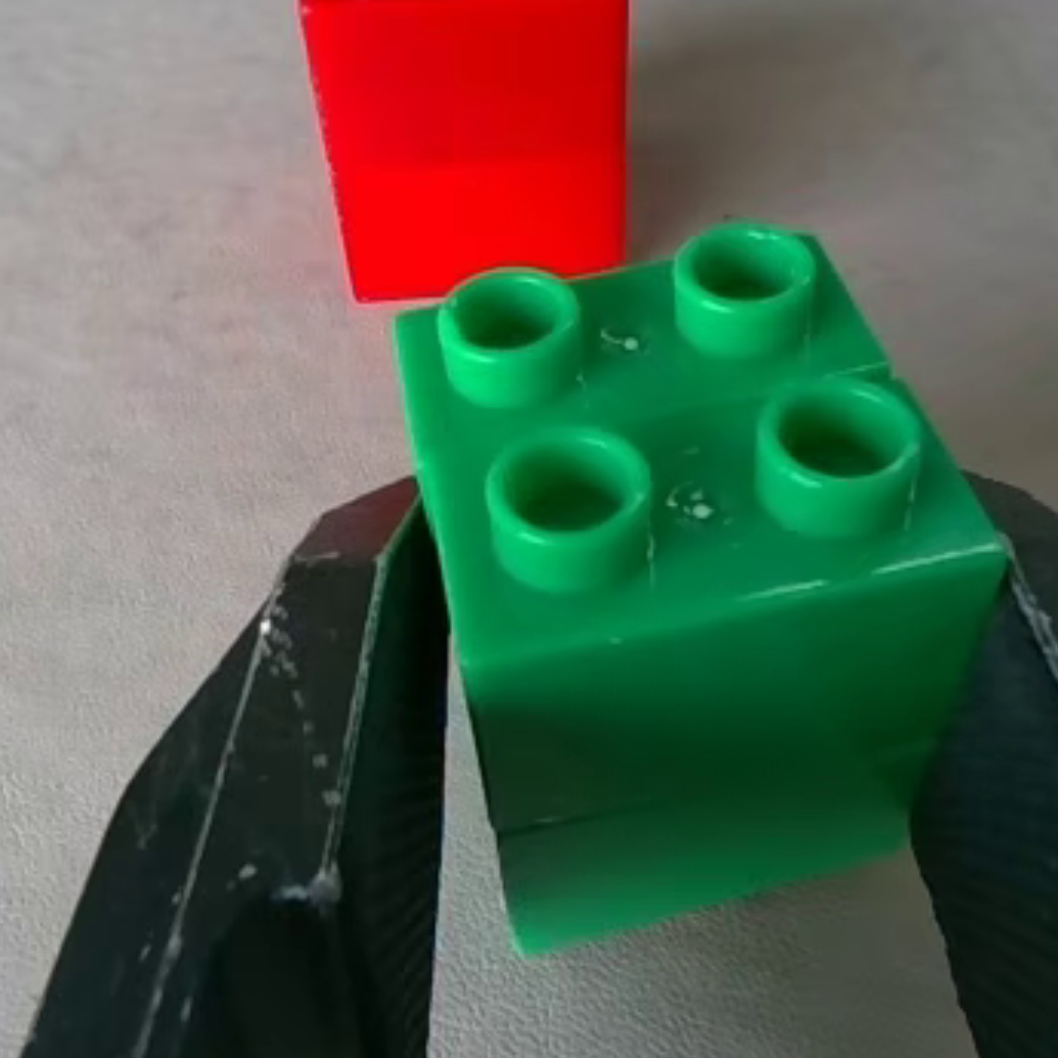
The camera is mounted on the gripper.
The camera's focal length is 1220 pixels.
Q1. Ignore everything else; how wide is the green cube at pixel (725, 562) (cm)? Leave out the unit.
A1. 3.3

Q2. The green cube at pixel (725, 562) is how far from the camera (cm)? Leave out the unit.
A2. 7.3

